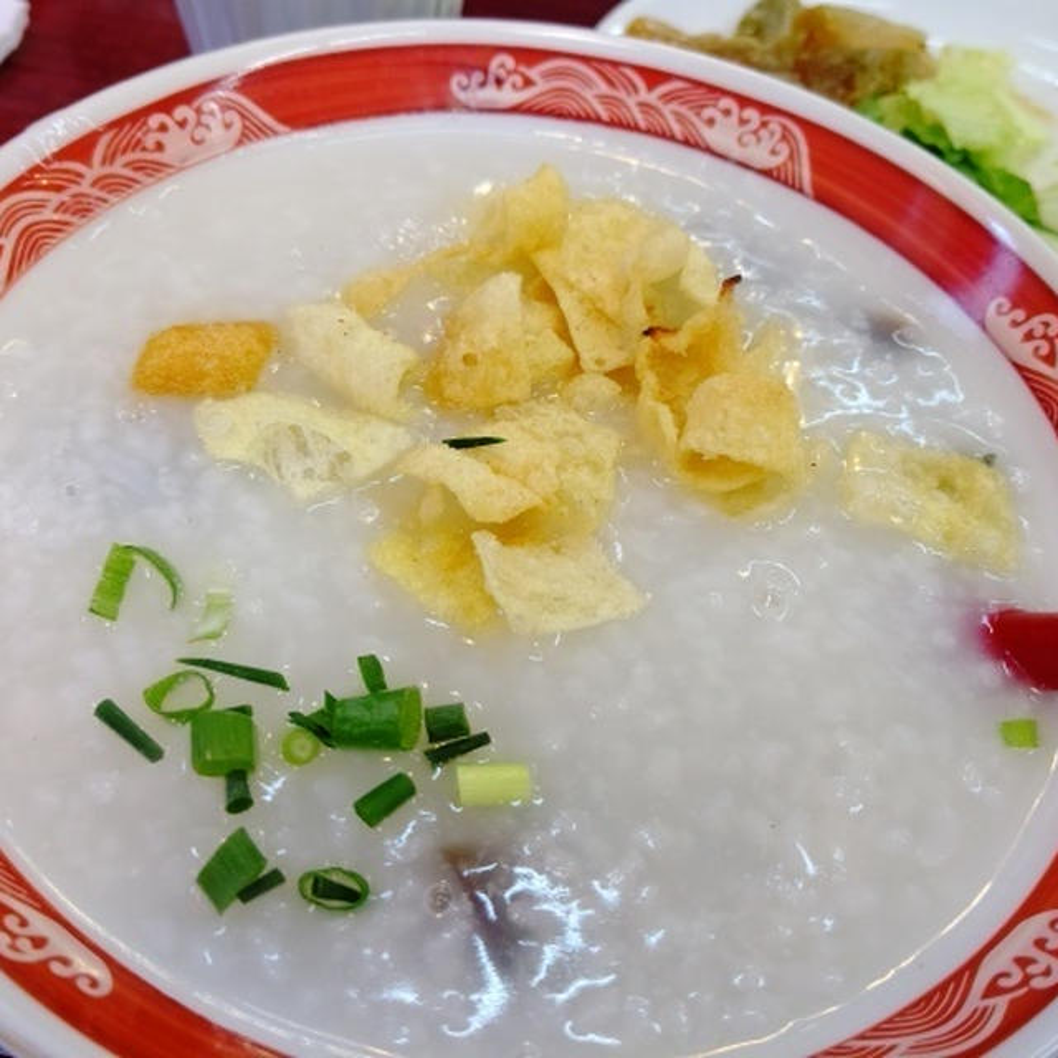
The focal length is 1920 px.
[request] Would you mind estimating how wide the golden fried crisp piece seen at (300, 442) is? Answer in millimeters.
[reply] 15 millimeters
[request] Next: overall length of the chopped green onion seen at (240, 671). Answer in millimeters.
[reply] 17 millimeters
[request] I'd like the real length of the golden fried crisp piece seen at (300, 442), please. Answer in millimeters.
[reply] 33 millimeters
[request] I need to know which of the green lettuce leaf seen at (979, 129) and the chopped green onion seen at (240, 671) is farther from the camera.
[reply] the green lettuce leaf
